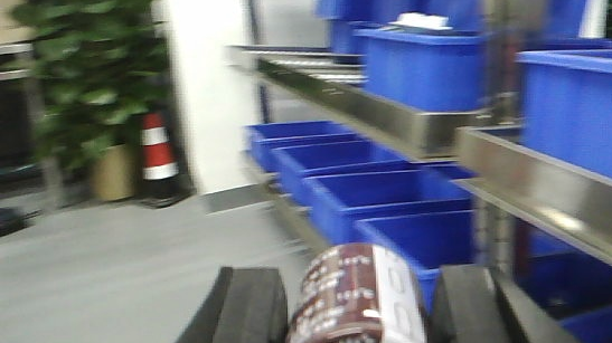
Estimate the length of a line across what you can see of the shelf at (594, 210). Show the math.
Real size ≈ 10.6 cm
Edge pixels: (576, 246), (610, 179)
Apparent size = √((610 − 576)² + (246 − 179)²) = 75 px
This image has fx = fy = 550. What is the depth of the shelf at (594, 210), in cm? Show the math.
Depth = focal length × real size ÷ apparent size = 550 × 10.6 ÷ 75 = 77.7 cm
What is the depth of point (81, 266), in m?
2.402
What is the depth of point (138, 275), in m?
2.299
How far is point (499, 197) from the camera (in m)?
0.943
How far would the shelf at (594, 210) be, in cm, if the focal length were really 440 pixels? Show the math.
Depth = focal length × real size ÷ apparent size = 440 × 10.6 ÷ 75 = 62.2 cm
